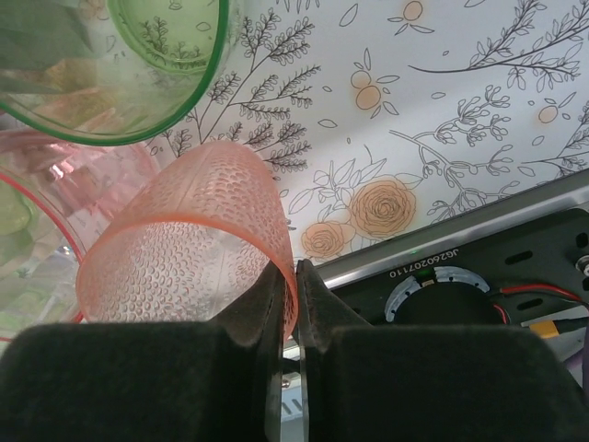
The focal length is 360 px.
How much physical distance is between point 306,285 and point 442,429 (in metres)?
0.080

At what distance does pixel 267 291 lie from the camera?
0.104 m

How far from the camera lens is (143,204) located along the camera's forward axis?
0.118m

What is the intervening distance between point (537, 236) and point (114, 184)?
24.4 cm

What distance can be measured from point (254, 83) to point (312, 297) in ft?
0.418

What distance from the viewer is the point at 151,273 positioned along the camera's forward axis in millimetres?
157

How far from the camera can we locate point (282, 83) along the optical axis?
0.604 feet

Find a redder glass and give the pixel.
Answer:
(28,231)

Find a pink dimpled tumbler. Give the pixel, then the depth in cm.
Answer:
[185, 262], 17.4 cm

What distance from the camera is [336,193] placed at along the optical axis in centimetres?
21.3

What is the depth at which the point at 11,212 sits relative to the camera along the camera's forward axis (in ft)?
0.688

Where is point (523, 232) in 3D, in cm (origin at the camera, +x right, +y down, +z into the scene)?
(13.6, 0.8, 21.5)

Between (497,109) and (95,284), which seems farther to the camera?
(497,109)

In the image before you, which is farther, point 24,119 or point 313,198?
point 313,198

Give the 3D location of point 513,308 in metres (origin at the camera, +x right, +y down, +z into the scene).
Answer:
(0.143, 0.059, 0.237)

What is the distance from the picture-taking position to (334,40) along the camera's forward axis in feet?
0.571

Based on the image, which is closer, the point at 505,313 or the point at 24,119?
the point at 24,119

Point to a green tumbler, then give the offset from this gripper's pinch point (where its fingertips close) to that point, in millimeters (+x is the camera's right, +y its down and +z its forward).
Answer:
[111, 64], offset (-93, -98, 34)

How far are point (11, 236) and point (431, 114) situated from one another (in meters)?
0.251

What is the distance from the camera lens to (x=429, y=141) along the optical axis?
0.195 meters
